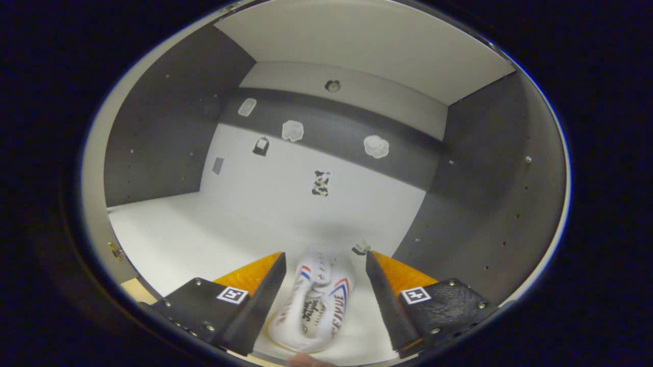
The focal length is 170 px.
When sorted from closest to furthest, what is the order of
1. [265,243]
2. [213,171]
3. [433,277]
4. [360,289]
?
[433,277] < [360,289] < [265,243] < [213,171]

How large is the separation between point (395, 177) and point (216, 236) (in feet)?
1.145

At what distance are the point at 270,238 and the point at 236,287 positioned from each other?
23.9cm

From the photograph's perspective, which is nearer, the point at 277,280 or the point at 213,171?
the point at 277,280

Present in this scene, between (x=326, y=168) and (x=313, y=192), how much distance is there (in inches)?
2.32

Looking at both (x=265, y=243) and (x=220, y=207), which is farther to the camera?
(x=220, y=207)

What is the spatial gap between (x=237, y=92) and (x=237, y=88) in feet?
0.040

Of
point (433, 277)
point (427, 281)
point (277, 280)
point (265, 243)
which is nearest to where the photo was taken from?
point (427, 281)

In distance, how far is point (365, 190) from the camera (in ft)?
0.983

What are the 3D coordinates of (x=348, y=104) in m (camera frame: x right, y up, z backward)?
(0.041, 0.188, -0.285)

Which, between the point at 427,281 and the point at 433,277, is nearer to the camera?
the point at 427,281

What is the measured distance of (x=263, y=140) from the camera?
12.62 inches

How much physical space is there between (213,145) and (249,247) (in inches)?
11.31

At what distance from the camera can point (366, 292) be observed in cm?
21.7

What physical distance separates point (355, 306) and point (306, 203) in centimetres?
23.0

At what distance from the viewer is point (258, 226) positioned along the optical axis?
12.99 inches

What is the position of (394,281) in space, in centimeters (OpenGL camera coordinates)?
(4.8, -7.6, -9.2)

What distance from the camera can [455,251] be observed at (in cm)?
13.5

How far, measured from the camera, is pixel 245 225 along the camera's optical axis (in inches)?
12.31

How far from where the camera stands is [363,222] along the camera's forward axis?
30.6cm

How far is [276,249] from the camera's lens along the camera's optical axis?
0.274 m

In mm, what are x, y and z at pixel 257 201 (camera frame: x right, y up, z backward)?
(-153, -35, -334)

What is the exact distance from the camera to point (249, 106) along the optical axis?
0.977 ft
